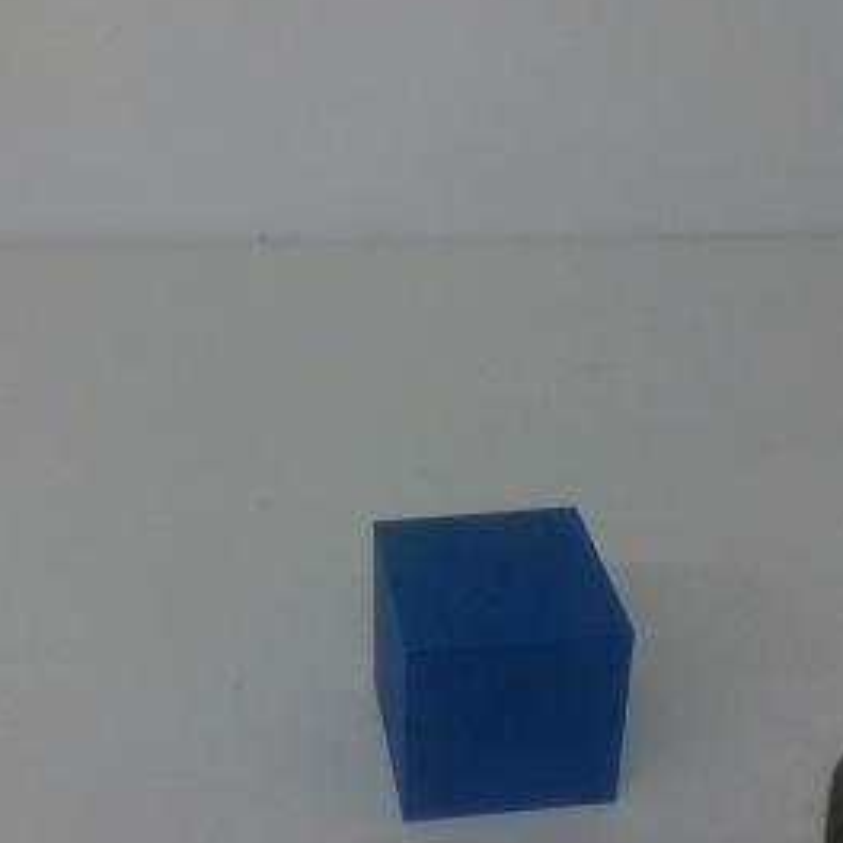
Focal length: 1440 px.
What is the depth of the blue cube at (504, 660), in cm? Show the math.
Physical size ≈ 6.8 cm
Edge pixels: (494, 516), (515, 809)
Apparent size = sqrt((515 - 494)^2 + (809 - 516)^2) = 294 px
Depth = focal length * physical size / apparent size = 1440 * 6.8 / 294 = 33.3 cm
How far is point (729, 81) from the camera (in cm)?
60.1
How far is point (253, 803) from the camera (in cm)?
34.4
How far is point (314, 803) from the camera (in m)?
0.343
